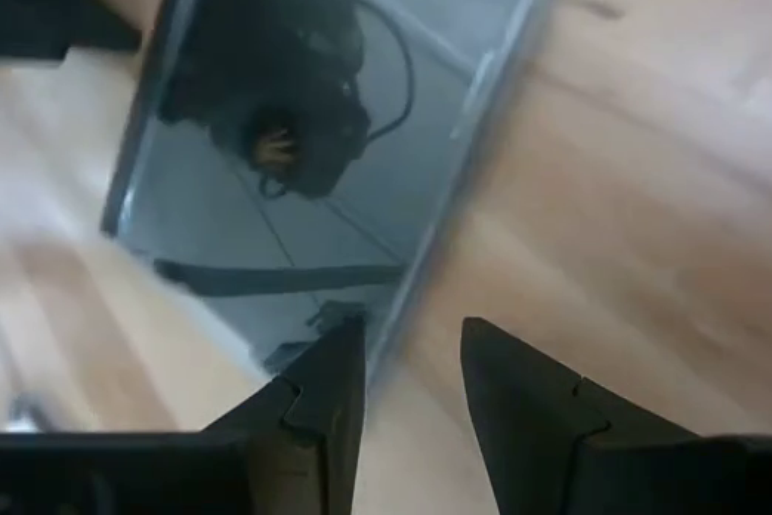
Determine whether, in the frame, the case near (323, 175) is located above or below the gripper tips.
In the frame, the case near (323, 175) is above the gripper tips.
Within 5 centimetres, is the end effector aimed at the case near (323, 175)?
Yep.
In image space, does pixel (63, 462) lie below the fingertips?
Yep.
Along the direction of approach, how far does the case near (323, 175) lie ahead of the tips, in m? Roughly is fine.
0.05 metres ahead.
